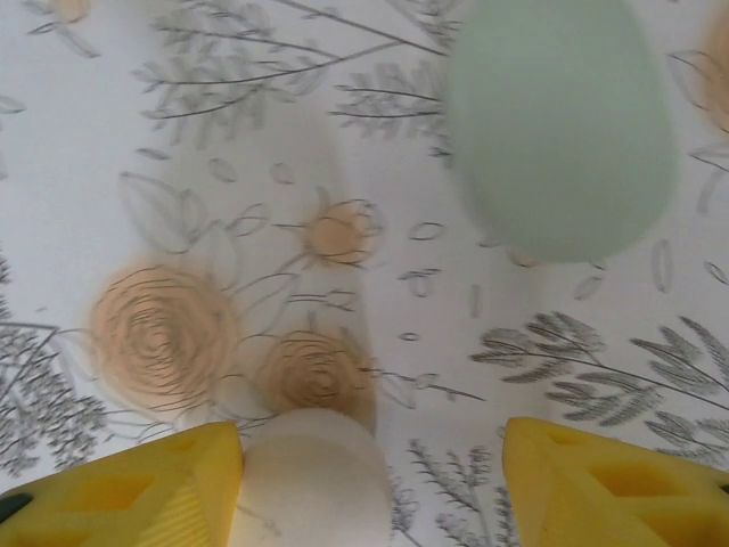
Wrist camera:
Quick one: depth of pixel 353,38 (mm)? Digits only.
111
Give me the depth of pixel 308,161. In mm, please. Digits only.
114
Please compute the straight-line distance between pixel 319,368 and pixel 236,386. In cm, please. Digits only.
2.3
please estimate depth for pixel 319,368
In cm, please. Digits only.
11.7
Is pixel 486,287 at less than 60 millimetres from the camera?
No.
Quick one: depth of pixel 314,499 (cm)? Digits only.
9.2
